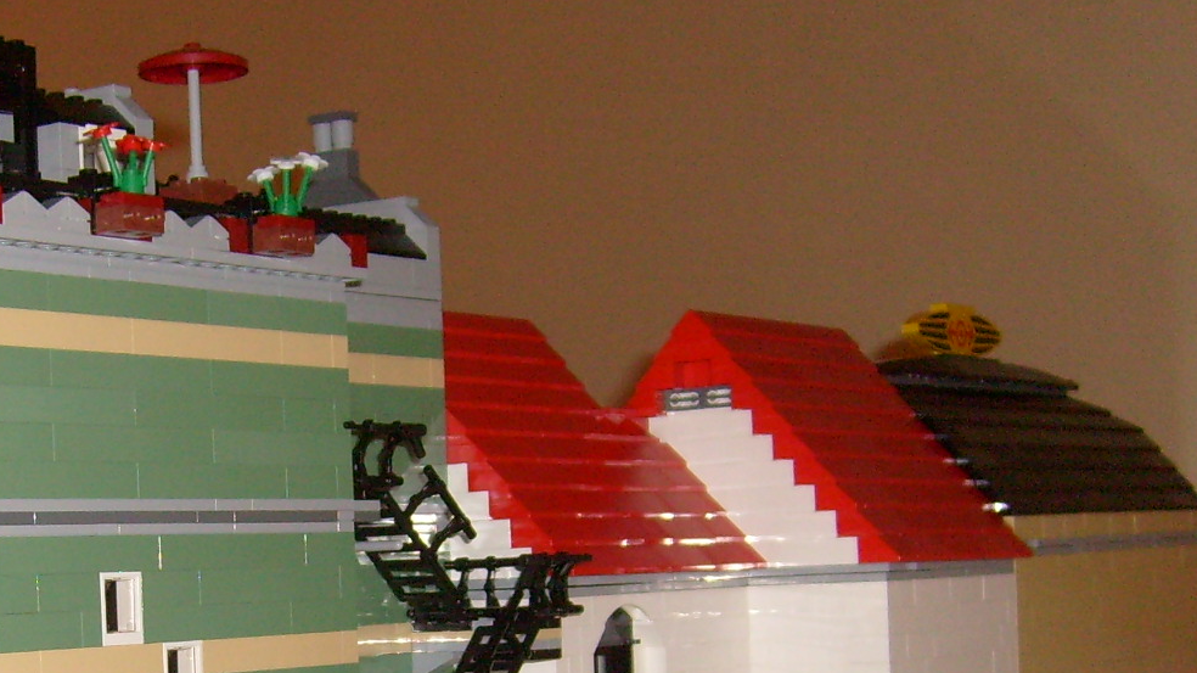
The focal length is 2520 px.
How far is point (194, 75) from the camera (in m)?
0.724
